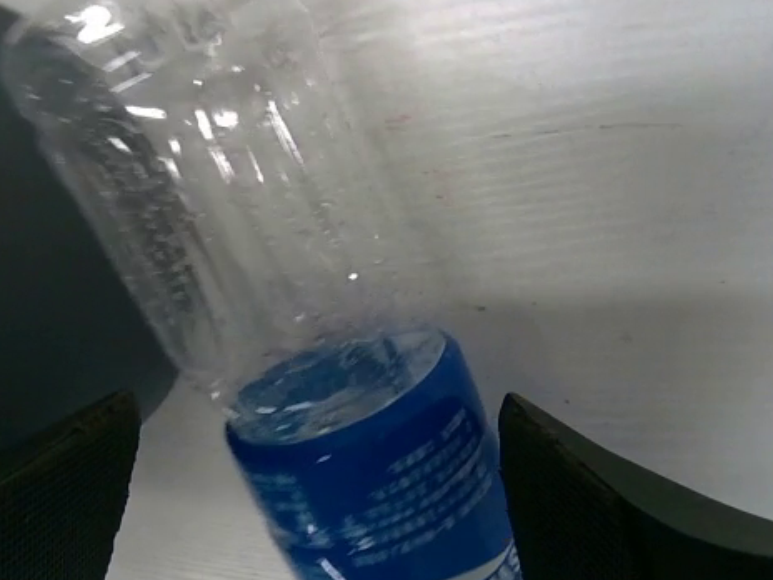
Tell me the sideways distance I'd have to cover to line up with the blue-labelled bottle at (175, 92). (in cm) -> Left 3.7 centimetres.
How far is the blue-labelled bottle beyond where the jaws currently end, along the gripper axis, in cm? -> Approximately 6.9 centimetres.
